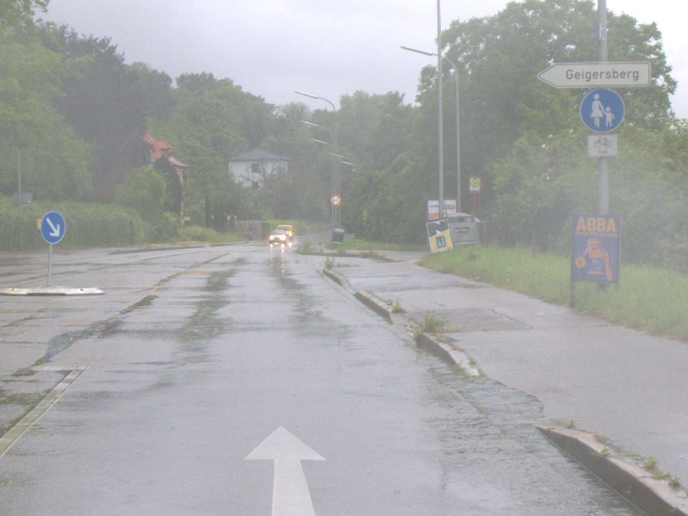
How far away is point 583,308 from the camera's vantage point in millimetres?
28291

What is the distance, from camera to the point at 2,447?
1310 cm

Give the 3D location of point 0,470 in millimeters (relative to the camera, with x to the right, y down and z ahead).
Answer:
(-1994, 1227, 12061)

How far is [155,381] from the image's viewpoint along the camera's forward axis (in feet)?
60.4

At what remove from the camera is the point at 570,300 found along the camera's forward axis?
2949cm

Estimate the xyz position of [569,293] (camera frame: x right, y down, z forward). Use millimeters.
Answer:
(3236, 509, 29994)

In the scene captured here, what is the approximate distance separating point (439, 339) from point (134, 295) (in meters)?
14.6

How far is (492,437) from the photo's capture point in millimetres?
13831

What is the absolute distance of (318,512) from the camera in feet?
34.4

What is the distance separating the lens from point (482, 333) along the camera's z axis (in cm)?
2388

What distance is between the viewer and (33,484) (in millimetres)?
11455

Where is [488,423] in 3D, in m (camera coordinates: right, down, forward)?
(1.03, 1.18, 15.02)

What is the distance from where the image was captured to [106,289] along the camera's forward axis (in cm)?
3799
